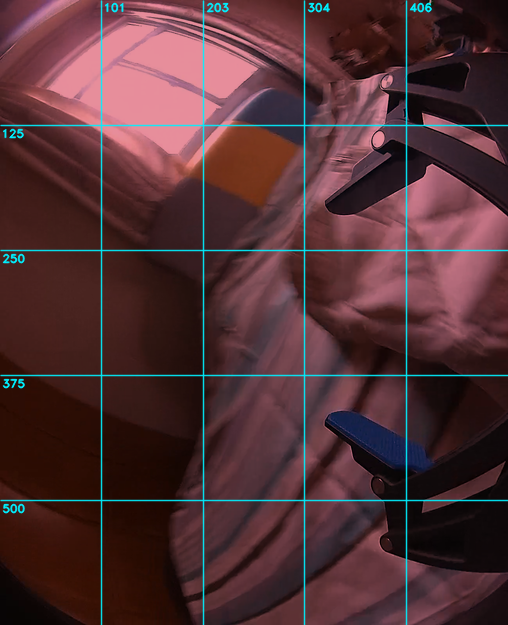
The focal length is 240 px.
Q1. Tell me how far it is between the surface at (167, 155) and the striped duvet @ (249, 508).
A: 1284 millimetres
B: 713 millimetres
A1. A

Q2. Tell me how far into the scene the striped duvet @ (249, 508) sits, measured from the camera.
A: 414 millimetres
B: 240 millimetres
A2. B

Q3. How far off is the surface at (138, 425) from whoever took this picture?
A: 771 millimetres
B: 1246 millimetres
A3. B

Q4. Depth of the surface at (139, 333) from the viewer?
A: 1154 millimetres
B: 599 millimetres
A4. A

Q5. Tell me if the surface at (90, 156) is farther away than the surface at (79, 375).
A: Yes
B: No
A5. B

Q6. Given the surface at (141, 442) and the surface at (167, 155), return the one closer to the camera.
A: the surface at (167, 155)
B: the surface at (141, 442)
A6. A

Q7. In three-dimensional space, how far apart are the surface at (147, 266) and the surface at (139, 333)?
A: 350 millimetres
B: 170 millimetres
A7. A

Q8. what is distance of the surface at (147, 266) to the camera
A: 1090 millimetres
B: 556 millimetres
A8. A

